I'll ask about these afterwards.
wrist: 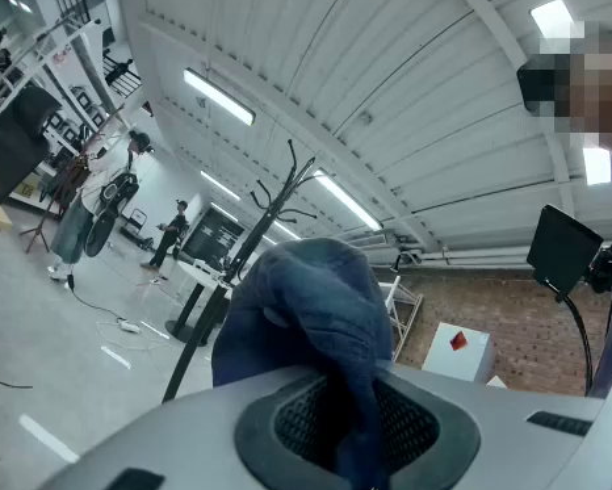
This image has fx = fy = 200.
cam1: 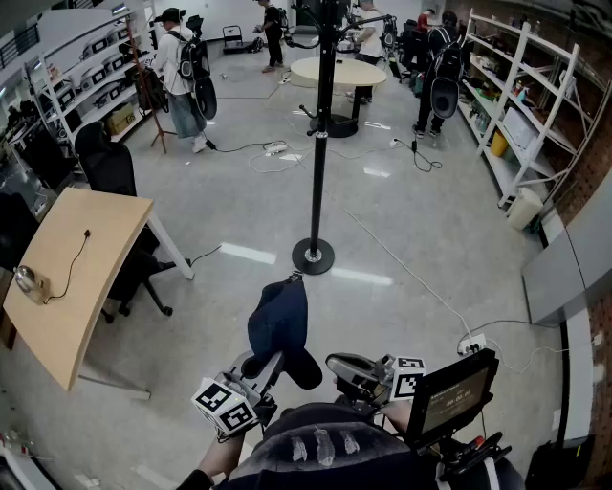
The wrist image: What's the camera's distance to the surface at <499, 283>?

approximately 159 cm

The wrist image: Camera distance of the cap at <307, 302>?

approximately 9 cm

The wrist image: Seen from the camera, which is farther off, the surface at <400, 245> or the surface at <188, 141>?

the surface at <188, 141>

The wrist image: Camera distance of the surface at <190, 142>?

approximately 429 cm

